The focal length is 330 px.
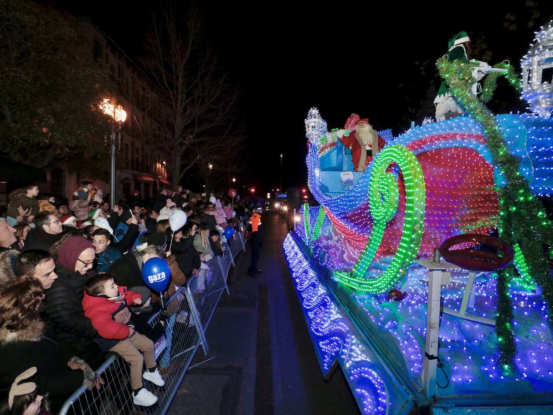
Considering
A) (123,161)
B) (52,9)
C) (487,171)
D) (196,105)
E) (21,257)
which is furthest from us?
(123,161)

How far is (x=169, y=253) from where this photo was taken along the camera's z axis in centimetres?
493

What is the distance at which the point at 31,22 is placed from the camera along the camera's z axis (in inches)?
396

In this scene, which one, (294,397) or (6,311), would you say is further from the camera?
(294,397)

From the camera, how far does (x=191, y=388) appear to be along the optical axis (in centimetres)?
402

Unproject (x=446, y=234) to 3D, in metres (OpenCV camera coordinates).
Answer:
(2.17, 0.34, 4.31)

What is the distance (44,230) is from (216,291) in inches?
149

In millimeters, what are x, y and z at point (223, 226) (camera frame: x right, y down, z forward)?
(-1803, 647, 10951)

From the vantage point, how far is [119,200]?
449 inches

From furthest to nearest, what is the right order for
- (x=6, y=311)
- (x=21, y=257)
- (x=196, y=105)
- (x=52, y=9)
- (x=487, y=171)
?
1. (x=196, y=105)
2. (x=52, y=9)
3. (x=487, y=171)
4. (x=21, y=257)
5. (x=6, y=311)

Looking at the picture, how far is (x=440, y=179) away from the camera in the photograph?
4144mm

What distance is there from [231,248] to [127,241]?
5.50m

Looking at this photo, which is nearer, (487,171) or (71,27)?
(487,171)

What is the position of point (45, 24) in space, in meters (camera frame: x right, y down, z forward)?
(-7.67, -6.05, 10.58)

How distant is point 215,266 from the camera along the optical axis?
294 inches

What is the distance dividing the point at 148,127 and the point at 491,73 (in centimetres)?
1618

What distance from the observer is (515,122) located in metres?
3.02

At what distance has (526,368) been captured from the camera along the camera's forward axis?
115 inches

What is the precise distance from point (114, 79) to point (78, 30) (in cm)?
666

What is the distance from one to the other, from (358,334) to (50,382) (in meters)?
2.71

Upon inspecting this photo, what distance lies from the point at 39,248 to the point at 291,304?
481 centimetres

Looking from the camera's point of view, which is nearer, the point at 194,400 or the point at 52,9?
the point at 194,400

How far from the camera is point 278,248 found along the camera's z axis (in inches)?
540
